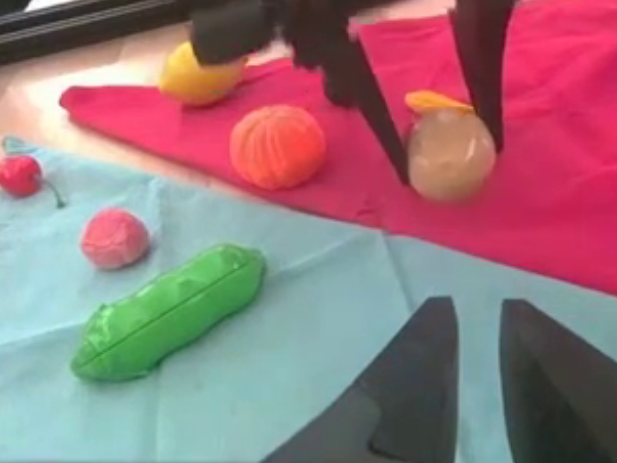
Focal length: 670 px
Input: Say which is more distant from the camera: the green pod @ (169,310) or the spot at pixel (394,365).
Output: The green pod @ (169,310).
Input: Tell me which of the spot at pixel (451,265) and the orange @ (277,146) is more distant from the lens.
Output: The orange @ (277,146).
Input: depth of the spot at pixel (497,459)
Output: 21.9 cm.
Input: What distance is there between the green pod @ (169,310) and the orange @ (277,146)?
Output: 11.5 cm.
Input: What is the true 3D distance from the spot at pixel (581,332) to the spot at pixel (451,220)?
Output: 9.2 cm.
